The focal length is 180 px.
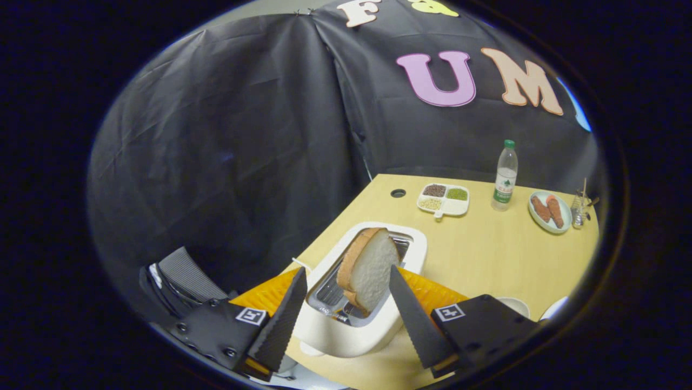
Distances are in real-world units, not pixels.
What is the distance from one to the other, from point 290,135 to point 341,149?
0.831 feet

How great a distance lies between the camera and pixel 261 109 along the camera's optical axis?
0.560m

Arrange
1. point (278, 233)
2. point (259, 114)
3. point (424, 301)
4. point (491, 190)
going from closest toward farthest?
1. point (424, 301)
2. point (491, 190)
3. point (259, 114)
4. point (278, 233)

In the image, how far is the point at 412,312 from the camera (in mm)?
79

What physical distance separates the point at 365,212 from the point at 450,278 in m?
0.348

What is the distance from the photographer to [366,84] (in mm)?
650

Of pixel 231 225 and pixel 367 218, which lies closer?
pixel 367 218

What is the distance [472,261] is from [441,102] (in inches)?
26.85

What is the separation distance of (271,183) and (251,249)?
1.170 ft

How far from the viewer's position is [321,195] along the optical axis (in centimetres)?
86.6

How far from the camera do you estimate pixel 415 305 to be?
0.077 meters

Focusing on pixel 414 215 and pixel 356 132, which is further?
pixel 356 132

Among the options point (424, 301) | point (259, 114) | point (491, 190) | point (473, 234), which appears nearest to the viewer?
point (424, 301)

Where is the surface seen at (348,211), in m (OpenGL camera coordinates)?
(-0.005, -0.035, -0.585)

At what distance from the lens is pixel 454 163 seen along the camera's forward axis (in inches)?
26.86

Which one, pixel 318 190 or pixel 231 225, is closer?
pixel 231 225

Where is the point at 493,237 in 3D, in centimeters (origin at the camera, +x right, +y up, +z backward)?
(36.2, -10.2, -33.2)

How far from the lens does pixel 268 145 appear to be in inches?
25.20

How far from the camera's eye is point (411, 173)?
0.829m

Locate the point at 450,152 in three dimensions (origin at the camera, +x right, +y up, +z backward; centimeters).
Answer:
(44.1, 25.1, -66.5)

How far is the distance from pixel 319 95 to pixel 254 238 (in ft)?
2.603

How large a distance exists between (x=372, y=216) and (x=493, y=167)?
600mm

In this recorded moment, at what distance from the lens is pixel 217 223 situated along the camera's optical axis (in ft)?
1.863
